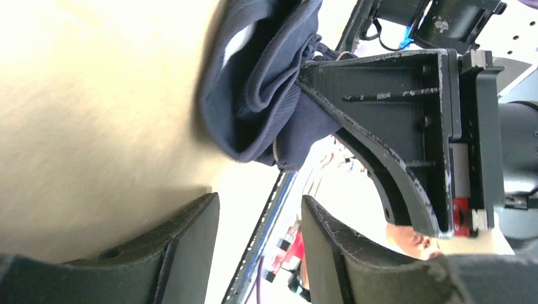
Depth-wise, along the approach, the navy fabric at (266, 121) lies in front of the fingers by 0.02 m.
